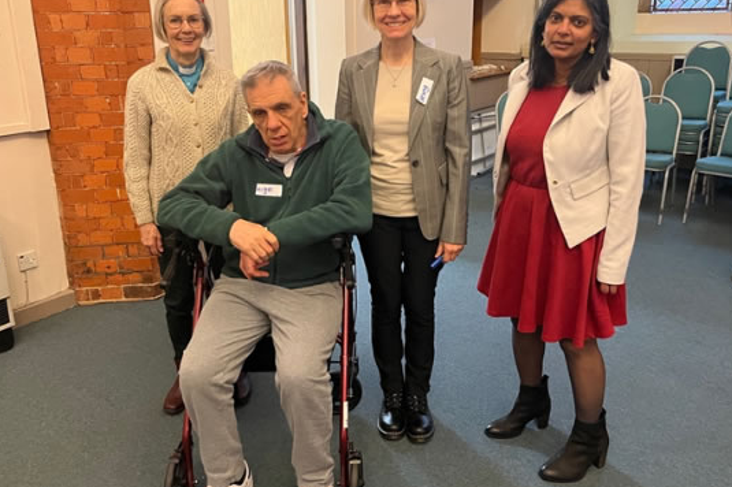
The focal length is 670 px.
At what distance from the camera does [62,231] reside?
11.2ft

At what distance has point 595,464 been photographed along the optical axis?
220 centimetres

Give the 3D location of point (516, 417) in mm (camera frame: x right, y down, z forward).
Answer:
(534, 618, 2359)

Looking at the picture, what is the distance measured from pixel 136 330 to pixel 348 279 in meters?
1.70

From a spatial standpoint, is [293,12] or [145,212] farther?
[293,12]

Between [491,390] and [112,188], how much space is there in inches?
82.6

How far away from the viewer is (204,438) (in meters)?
1.88

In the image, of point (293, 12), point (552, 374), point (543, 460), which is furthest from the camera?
point (293, 12)

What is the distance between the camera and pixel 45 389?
2740 millimetres

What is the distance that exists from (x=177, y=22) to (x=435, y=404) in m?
1.65

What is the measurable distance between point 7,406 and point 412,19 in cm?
210

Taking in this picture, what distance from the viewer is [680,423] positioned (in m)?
2.42

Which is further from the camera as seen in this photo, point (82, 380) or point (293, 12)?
point (293, 12)

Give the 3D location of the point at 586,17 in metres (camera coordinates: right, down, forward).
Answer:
(0.58, -0.59, 1.73)

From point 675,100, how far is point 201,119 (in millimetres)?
4593

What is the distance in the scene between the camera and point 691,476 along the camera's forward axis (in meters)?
2.14

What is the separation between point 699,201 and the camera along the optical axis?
17.1 ft

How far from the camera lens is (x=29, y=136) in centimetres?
320

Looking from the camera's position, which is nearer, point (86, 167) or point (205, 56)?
point (205, 56)

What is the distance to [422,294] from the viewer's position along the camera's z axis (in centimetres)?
223

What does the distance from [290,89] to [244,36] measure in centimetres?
327

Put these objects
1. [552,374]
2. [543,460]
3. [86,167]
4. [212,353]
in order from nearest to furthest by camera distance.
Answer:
[212,353], [543,460], [552,374], [86,167]

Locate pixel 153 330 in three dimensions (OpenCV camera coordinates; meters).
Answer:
(-1.01, 0.42, 3.22)
